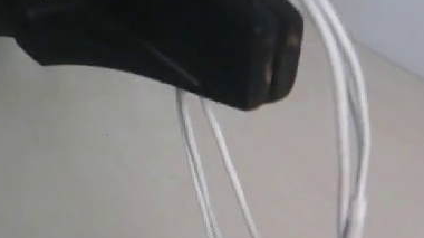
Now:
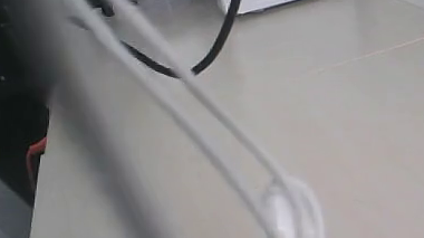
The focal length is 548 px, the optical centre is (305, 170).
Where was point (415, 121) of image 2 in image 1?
[310, 126]
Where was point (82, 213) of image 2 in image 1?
out of view
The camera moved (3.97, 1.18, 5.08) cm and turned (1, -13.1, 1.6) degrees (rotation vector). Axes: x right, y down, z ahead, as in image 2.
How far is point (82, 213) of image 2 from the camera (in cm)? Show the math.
In image 1: out of view, so can't triangulate
Depth ≈ 65.3 cm
